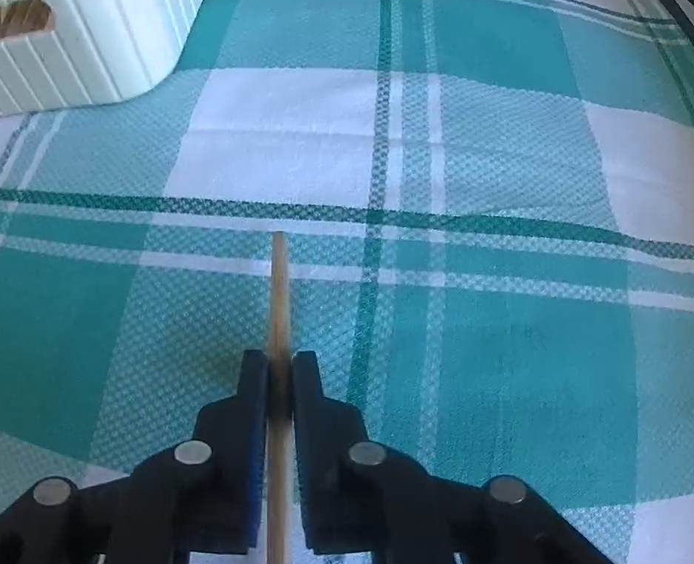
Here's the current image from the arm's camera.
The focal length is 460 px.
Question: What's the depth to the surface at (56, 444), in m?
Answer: About 0.120 m.

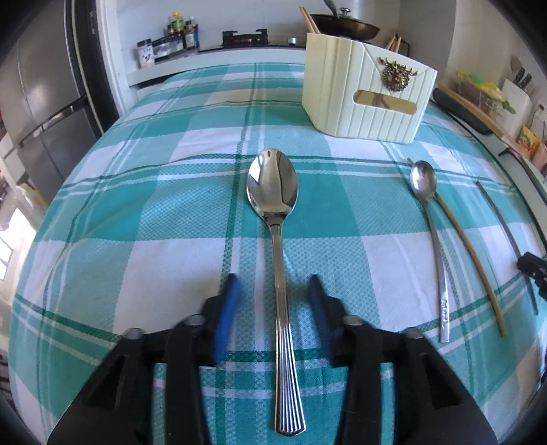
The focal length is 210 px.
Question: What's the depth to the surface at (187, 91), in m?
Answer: About 0.364 m.

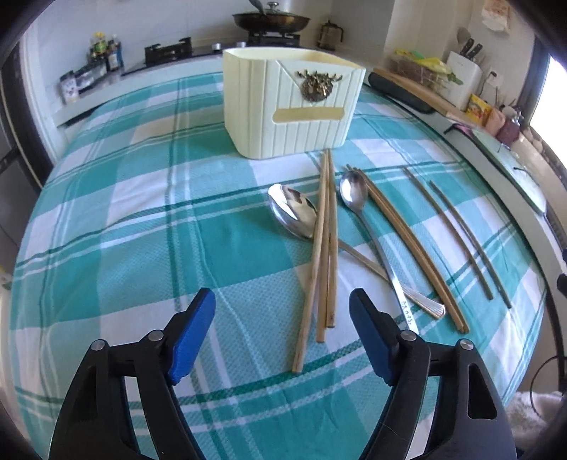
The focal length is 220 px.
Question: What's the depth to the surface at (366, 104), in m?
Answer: About 0.442 m.

